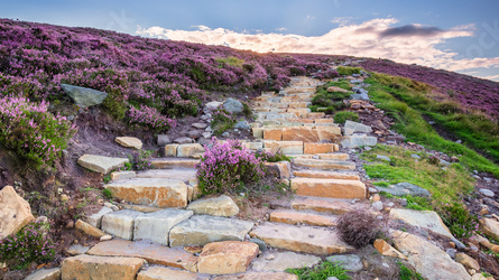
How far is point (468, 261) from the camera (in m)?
3.510
